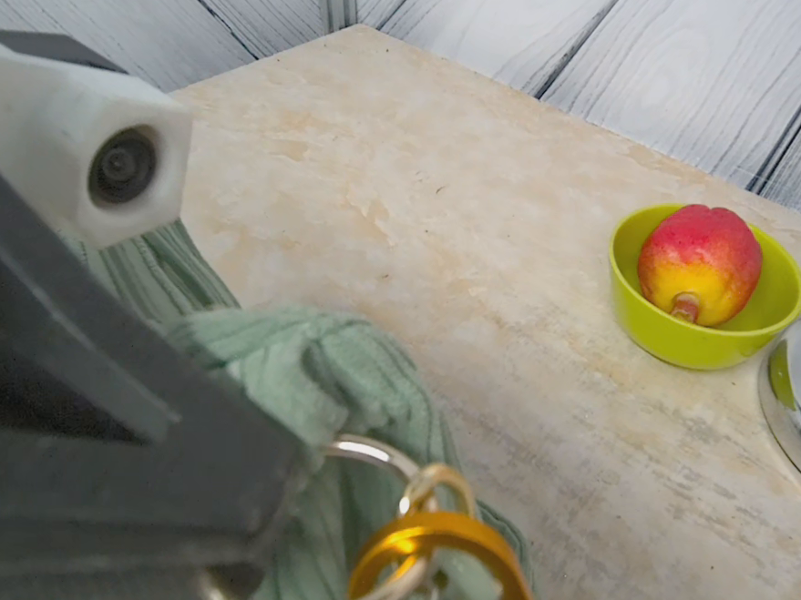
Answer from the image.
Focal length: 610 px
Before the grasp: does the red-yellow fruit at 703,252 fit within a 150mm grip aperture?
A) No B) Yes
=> B) Yes
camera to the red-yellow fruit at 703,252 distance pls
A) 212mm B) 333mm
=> B) 333mm
